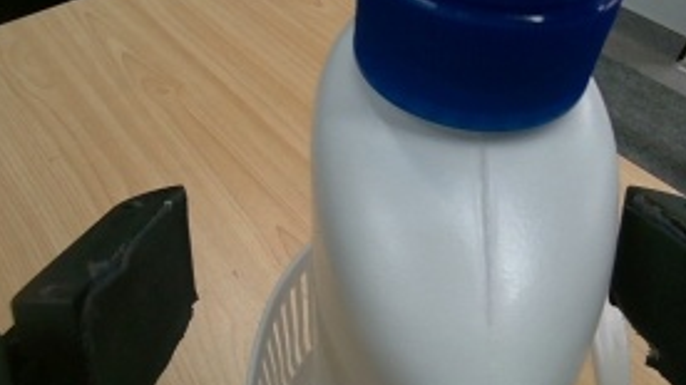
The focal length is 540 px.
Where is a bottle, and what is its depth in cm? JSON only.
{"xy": [463, 269], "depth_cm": 5.9}
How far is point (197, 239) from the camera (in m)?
0.314
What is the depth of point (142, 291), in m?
0.076
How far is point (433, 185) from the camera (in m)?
0.069
